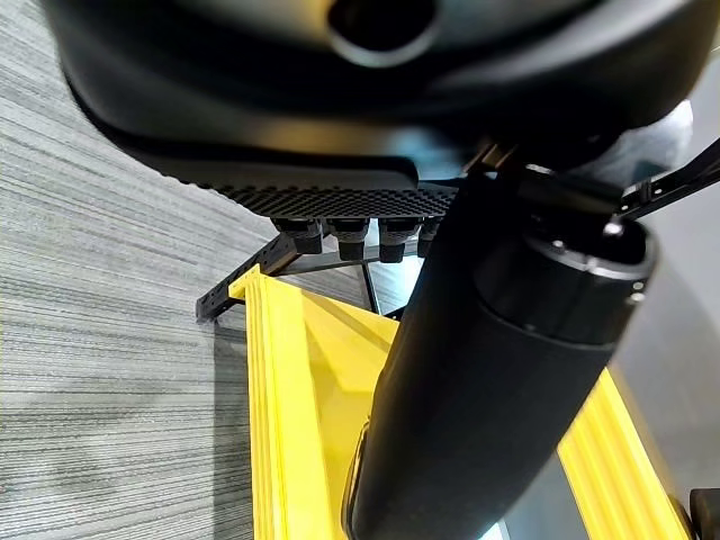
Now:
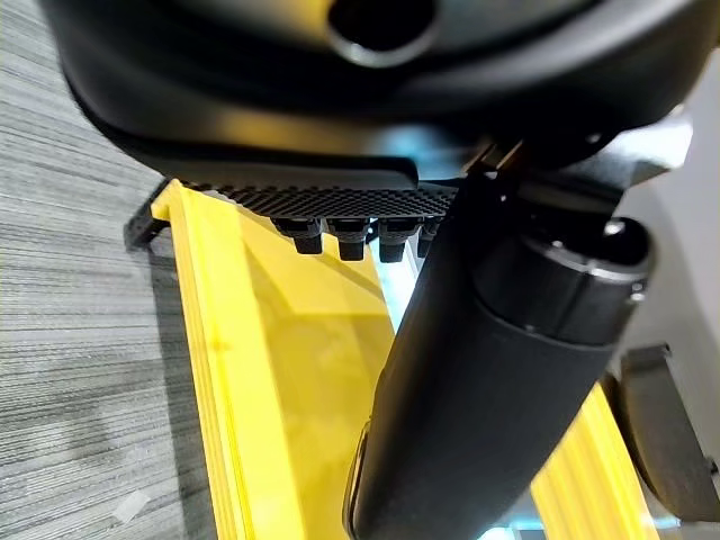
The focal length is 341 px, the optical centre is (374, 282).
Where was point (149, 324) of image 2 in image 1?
[207, 391]
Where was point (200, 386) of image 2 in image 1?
[257, 459]
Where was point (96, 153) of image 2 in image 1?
[182, 236]
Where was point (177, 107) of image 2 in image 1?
on the gripper
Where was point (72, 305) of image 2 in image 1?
[146, 371]
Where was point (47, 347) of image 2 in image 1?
[120, 410]
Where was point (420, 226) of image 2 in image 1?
on the gripper
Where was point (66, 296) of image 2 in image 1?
[142, 362]
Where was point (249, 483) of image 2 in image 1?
out of view
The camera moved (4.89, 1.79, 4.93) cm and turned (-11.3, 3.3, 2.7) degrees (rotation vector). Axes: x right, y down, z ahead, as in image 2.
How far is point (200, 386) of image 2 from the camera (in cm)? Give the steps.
In image 1: (257, 459)
Lens distortion: small
Without the rotation = (257, 459) rotated by (11.3, -3.3, -2.7) degrees = (251, 388)
Disparity in x = 251 - 200 = 51 px
Pixels from centre = 251 - 374 = -123 px
Depth = (focal length * move right - pixels from centre * move ahead) / disparity = (341 * 4.89 - (-123) * 4.93) / 51 = (1667.49 - (-606.39)) / 51 = 2273.88 / 51 = 44.6 cm
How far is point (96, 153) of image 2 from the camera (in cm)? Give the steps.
In image 1: (182, 236)
Lens distortion: small
Without the rotation = (182, 236) rotated by (11.3, -3.3, -2.7) degrees = (142, 172)
Disparity in x = 142 - 96 = 46 px
Pixels from centre = 142 - 374 = -232 px
Depth = (focal length * move right - pixels from centre * move ahead) / disparity = (341 * 4.89 - (-232) * 4.93) / 46 = (1667.49 - (-1143.76)) / 46 = 2811.25 / 46 = 61.1 cm
